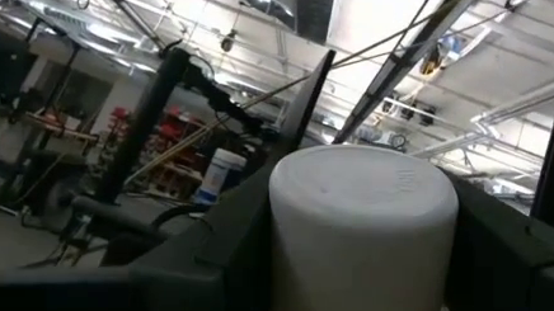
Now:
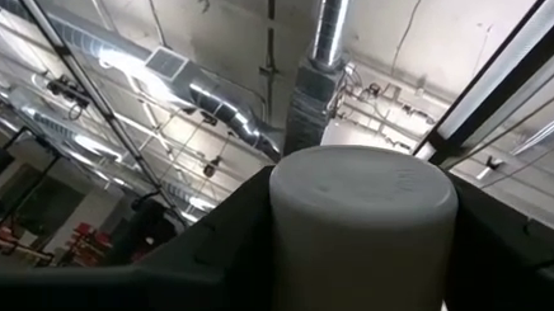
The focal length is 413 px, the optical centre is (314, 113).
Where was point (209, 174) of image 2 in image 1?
[226, 49]
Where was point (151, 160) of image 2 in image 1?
[168, 41]
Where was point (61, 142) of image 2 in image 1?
[77, 34]
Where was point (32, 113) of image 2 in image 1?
[41, 8]
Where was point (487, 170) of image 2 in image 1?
[505, 13]
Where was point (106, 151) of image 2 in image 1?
[122, 38]
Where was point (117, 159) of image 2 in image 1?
[135, 45]
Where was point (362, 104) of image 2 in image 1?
out of view
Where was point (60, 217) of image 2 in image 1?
[95, 103]
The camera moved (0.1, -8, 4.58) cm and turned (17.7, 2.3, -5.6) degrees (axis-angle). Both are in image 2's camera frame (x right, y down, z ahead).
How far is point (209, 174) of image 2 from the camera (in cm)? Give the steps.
In image 1: (226, 49)
Lens distortion: small
Without the rotation = (226, 49) rotated by (-17.7, -2.3, 5.6) degrees = (209, 168)
Parallax in y = 168 − 174 = -6 px, too small to triangulate
Depth ≈ 512.8 cm
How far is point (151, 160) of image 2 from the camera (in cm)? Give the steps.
In image 1: (168, 41)
Lens distortion: small
Without the rotation = (168, 41) rotated by (-17.7, -2.3, 5.6) degrees = (152, 155)
Parallax in y = 155 − 160 = -5 px, too small to triangulate
Depth ≈ 538.1 cm
